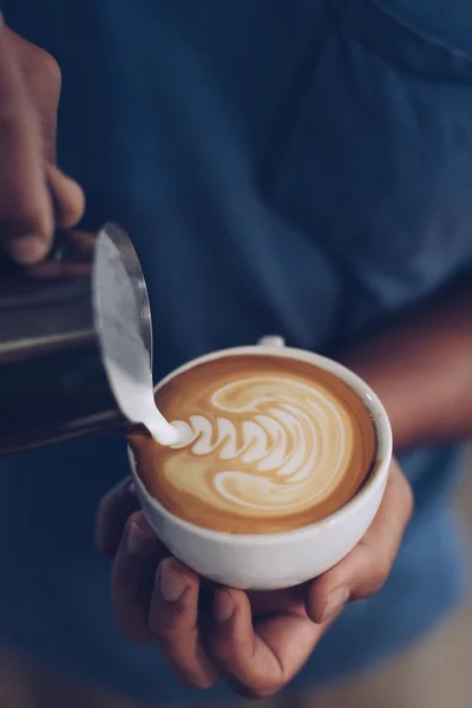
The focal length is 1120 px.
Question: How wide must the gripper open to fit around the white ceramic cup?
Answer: Edge to edge, the white ceramic cup spans 9.3 cm.

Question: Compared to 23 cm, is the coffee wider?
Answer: no

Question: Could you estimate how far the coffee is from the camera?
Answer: The estimated depth of the coffee from the camera is 45.4 cm.

